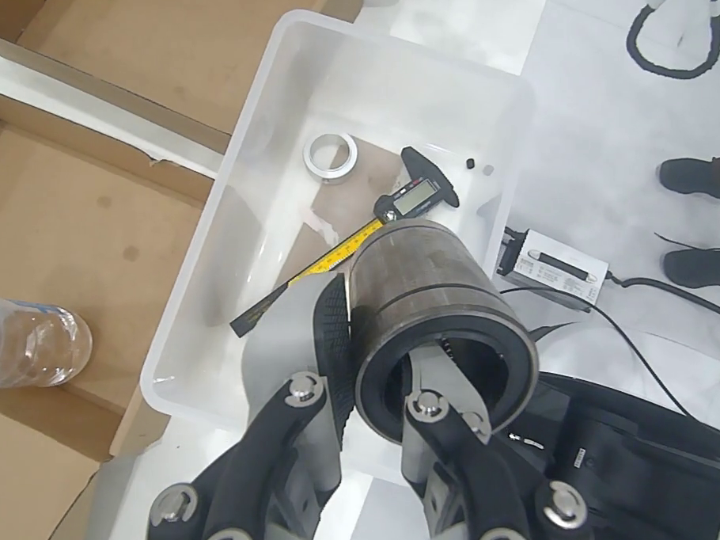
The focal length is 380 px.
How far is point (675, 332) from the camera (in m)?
1.034
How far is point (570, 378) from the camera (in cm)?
72.7
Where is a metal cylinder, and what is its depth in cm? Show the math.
Position in the image: (417, 287)
Opposite edges: (352, 334), (519, 322)
Size in pixels = sqrt((519 - 352)^2 + (334 - 322)^2) = 167 px
Real size ≈ 5.1 cm
Depth = focal length * real size / size in pixels = 380 * 5.1 / 167 = 11.6 cm
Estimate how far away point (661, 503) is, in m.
0.673
